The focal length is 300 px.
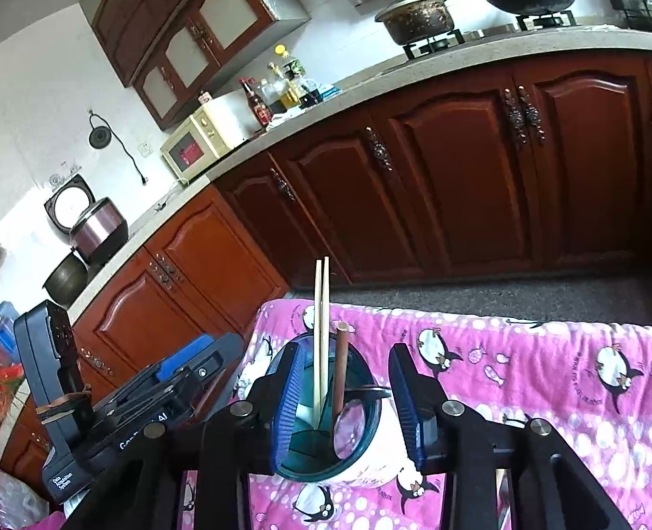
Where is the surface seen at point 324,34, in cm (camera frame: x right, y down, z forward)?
(-2.2, -105.1, 105.7)

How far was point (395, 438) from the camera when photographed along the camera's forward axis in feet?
0.73

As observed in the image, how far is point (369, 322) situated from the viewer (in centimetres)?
35.6

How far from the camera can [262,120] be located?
3.929 feet

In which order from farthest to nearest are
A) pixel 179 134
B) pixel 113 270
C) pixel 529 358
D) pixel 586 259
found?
pixel 179 134, pixel 113 270, pixel 586 259, pixel 529 358

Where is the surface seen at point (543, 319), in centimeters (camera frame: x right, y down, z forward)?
(69.3, 17.0, 75.6)

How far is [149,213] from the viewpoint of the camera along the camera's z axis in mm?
1381

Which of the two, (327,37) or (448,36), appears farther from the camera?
(327,37)

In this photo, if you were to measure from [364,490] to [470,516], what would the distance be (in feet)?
0.89

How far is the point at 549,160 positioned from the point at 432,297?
0.68m

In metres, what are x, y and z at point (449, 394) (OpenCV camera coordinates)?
(0.125, 0.132, 0.264)

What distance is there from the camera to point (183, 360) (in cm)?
22.1

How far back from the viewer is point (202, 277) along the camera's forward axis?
1170 mm

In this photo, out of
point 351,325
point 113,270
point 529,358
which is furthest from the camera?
point 113,270

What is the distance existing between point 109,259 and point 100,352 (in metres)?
0.36

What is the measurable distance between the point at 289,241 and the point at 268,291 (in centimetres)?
30.8

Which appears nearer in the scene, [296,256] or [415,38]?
[415,38]

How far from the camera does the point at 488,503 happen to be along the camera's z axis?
0.134 ft

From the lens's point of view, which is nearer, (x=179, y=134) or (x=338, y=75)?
(x=338, y=75)

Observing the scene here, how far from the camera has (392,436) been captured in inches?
8.43

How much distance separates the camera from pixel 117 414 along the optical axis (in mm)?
118

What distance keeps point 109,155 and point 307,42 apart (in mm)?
1207

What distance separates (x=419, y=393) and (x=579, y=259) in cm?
98.6
